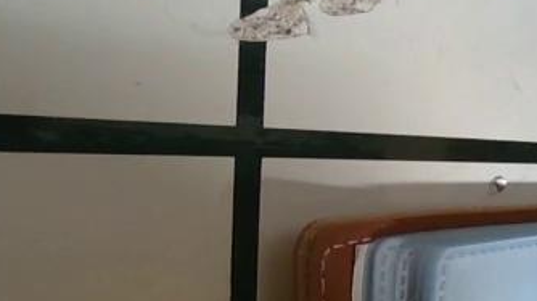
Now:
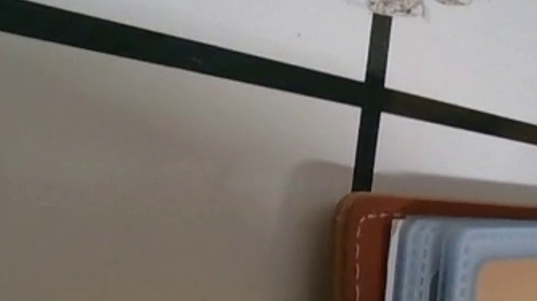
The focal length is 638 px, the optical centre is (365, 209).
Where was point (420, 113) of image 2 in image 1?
[315, 151]
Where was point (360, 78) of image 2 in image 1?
[230, 121]
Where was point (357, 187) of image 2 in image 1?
[240, 249]
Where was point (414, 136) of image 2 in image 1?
[309, 177]
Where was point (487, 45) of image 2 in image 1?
[400, 56]
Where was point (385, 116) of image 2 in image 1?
[267, 162]
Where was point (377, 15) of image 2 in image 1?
[244, 42]
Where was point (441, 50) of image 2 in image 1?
[337, 71]
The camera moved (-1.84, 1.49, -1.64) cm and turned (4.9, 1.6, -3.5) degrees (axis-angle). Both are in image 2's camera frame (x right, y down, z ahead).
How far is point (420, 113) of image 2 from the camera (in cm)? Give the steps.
Match in image 1: (315, 151)
Lens distortion: small
Without the rotation = (315, 151) rotated by (-4.9, -1.6, 3.5) degrees = (299, 202)
Disparity in x = 299 - 420 = -121 px
Pixels from centre = 299 - 365 = -66 px
Depth = (focal length * move right - pixels from centre * move ahead) / disparity = (638 * (-1.84) - (-66) * (-1.64)) / (-121) = (-1173.92 - 108.24) / (-121) = -1282.16 / (-121) = 10.6 cm
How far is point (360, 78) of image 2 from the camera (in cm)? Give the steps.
Match in image 1: (230, 121)
Lens distortion: small
Without the rotation = (230, 121) rotated by (-4.9, -1.6, 3.5) degrees = (216, 167)
Disparity in x = 216 - 360 = -144 px
Pixels from centre = 216 - 365 = -149 px
Depth = (focal length * move right - pixels from centre * move ahead) / disparity = (638 * (-1.84) - (-149) * (-1.64)) / (-144) = (-1173.92 - 244.36) / (-144) = -1418.28 / (-144) = 9.8 cm
